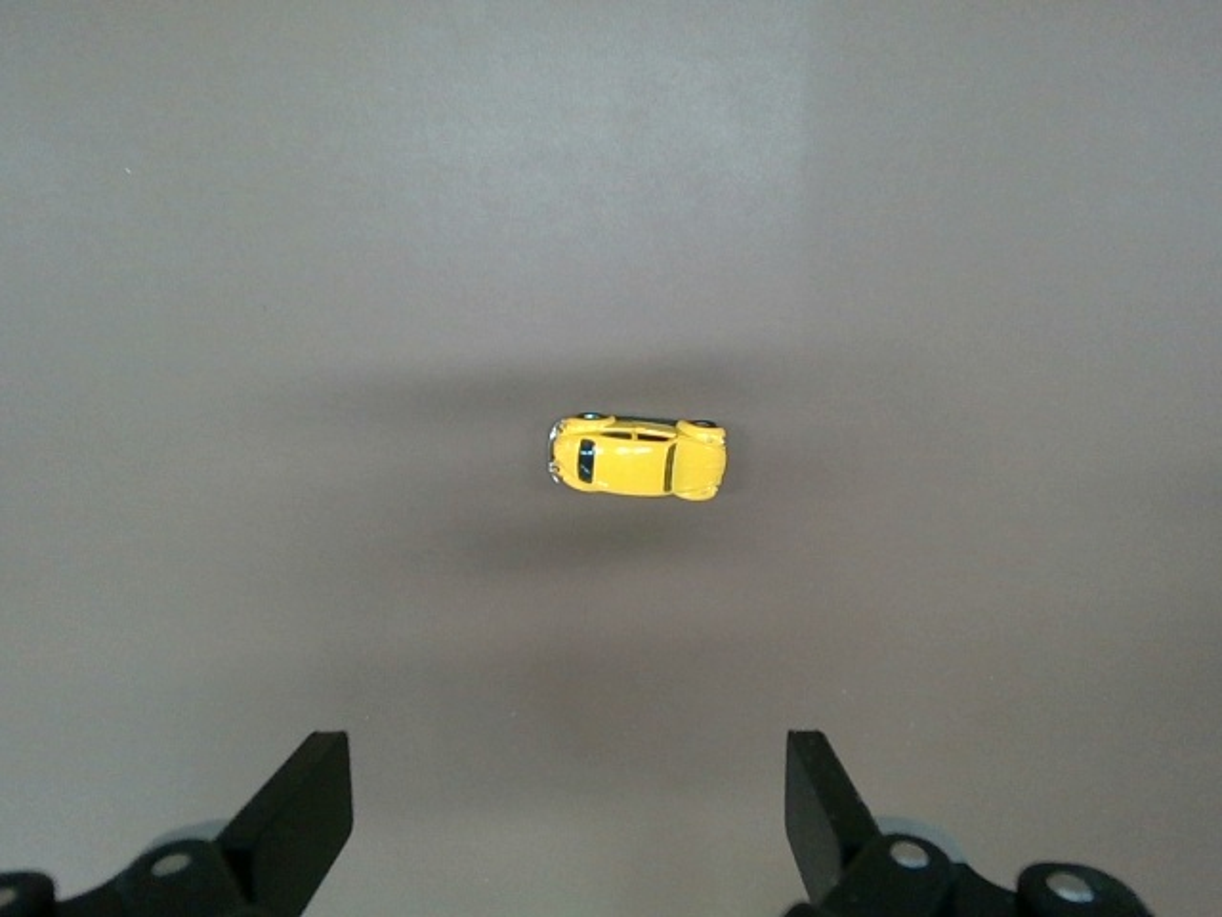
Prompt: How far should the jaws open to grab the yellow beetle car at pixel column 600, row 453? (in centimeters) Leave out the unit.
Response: 4.8

